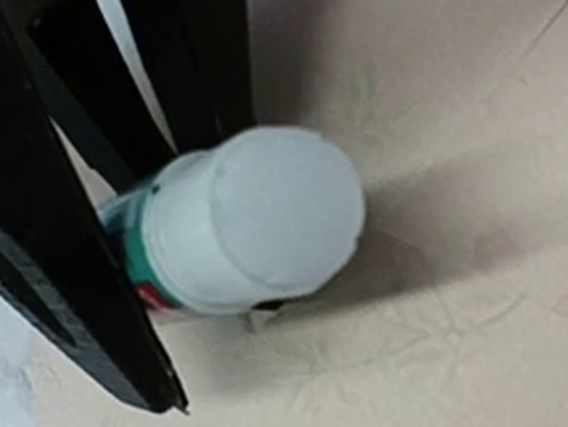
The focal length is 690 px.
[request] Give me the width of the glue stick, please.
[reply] 0.017 m
